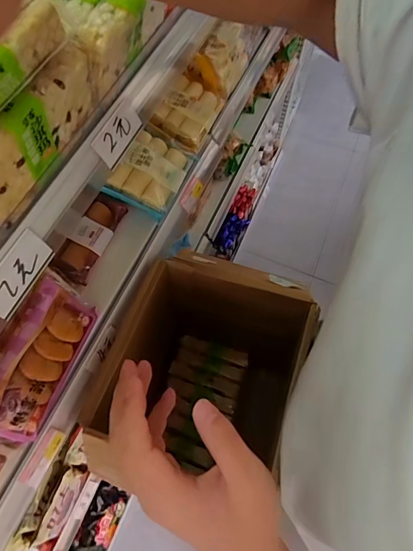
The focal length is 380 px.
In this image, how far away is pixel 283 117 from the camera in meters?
1.690

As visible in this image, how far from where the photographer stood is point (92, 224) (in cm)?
59.3

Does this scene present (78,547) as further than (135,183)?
Yes

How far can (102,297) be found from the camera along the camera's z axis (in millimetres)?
591

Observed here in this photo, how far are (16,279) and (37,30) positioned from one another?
0.633ft

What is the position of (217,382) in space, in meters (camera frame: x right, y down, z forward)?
(0.017, 0.205, 0.795)

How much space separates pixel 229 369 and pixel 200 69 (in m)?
0.605

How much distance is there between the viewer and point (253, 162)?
1.590m

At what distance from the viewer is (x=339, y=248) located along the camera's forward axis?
1.731m

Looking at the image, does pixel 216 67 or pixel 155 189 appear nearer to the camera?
pixel 155 189

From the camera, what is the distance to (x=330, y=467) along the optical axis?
35.9 cm

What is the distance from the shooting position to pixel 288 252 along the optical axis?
5.716ft

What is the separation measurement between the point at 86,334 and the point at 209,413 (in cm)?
32.6

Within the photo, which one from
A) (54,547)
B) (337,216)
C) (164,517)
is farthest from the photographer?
(337,216)

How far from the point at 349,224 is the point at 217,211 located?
0.813 metres

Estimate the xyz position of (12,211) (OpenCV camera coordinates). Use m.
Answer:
(-0.156, -0.052, 0.286)

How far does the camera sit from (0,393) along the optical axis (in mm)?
445

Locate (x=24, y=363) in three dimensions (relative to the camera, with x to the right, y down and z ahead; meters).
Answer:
(-0.230, 0.108, 0.475)

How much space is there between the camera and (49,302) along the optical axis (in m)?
0.489

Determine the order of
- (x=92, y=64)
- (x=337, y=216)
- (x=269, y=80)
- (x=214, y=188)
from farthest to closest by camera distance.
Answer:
(x=337, y=216)
(x=269, y=80)
(x=214, y=188)
(x=92, y=64)

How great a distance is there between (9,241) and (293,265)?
1539mm

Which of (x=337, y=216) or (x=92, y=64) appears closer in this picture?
(x=92, y=64)

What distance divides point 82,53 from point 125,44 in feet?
0.229
